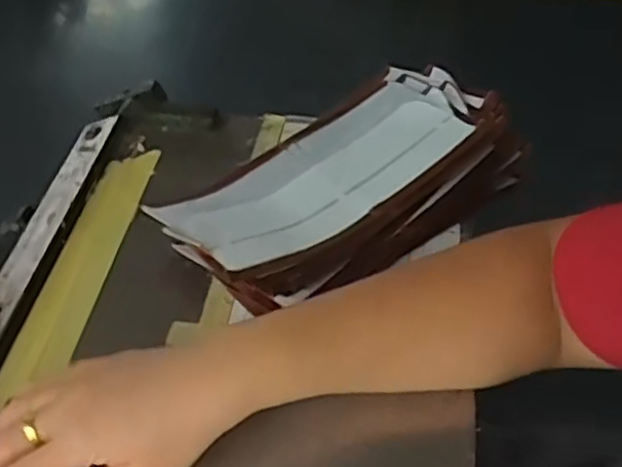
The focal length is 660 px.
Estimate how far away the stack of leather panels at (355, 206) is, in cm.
46.8
